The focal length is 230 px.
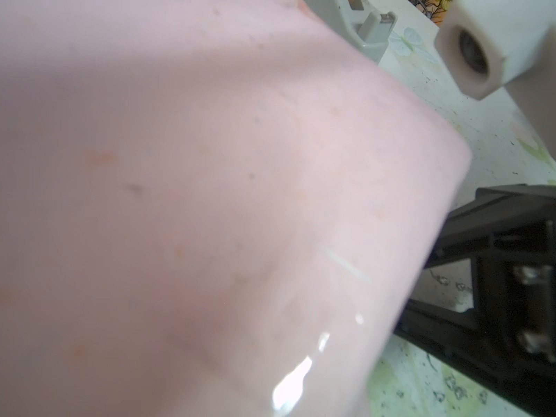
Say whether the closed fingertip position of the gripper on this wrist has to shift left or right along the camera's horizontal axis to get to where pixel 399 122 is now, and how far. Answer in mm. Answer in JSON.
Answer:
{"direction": "right", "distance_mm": 26}

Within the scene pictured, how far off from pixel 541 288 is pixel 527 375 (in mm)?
28

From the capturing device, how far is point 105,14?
0.157 ft

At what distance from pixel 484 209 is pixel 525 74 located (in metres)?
0.043

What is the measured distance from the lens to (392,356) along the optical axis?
0.368 feet

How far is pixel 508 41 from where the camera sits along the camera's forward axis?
0.212 ft

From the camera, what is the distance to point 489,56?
0.069 m

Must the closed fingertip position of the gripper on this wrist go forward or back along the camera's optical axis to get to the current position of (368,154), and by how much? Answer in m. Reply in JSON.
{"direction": "back", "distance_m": 0.047}

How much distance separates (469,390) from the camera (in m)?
0.116

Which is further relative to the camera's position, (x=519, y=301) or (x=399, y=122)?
(x=519, y=301)

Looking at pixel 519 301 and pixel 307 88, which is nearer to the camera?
pixel 307 88

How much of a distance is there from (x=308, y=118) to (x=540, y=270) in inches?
3.34

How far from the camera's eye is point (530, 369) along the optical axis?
0.242 ft

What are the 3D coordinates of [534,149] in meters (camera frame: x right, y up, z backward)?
(0.331, 0.071, -0.285)

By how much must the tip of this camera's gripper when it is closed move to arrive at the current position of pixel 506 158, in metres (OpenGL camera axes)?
(0.251, 0.099, -0.152)

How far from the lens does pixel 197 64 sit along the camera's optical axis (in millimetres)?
48

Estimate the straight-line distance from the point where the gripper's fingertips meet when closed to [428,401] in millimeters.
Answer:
75

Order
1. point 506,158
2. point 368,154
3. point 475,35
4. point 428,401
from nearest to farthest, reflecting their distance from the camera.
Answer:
point 368,154 → point 475,35 → point 428,401 → point 506,158

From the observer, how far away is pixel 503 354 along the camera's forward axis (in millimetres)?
82

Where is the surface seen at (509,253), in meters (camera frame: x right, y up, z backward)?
(0.074, -0.013, -0.072)

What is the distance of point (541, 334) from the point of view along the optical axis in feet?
0.241

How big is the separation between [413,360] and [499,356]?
3.9cm

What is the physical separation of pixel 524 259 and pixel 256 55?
3.76 inches

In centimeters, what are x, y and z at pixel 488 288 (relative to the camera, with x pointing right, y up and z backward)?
(8.1, -2.9, -8.7)

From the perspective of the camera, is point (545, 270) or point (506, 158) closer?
point (545, 270)

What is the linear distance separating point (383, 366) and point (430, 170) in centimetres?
9.6

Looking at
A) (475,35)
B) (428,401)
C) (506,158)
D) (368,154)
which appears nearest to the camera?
(368,154)
